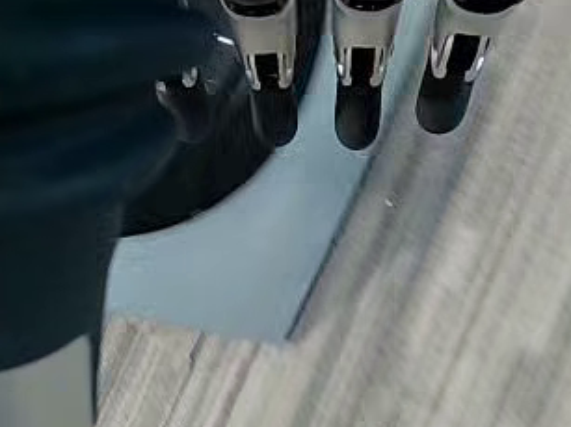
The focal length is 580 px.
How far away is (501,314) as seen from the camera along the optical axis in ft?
1.968

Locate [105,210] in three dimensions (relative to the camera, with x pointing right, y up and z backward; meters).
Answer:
(-0.019, 0.000, -0.063)

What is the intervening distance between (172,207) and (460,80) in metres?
0.430

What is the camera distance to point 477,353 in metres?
0.601

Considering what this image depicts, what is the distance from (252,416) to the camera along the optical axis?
29.30 inches

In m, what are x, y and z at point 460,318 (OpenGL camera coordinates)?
(0.191, -0.115, -0.624)

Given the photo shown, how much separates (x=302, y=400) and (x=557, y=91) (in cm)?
46.2

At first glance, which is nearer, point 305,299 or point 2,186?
point 2,186

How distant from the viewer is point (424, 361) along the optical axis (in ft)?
2.070

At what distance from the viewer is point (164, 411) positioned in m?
0.841

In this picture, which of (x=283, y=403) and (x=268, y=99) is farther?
(x=283, y=403)

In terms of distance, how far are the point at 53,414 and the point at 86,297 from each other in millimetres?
14

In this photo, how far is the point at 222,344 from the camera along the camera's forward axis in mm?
814

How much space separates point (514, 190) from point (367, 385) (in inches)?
10.84

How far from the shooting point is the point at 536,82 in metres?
0.661

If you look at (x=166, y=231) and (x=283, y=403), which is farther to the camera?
(x=283, y=403)

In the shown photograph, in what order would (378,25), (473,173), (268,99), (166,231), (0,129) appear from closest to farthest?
1. (0,129)
2. (378,25)
3. (268,99)
4. (166,231)
5. (473,173)

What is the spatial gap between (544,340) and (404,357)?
15.1 cm

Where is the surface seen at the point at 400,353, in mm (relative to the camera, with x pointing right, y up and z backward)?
(132, -161, -651)

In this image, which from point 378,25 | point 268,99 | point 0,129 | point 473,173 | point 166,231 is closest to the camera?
point 0,129

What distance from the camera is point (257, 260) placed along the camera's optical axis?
665 millimetres

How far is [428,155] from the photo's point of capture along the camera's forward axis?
71.2 cm
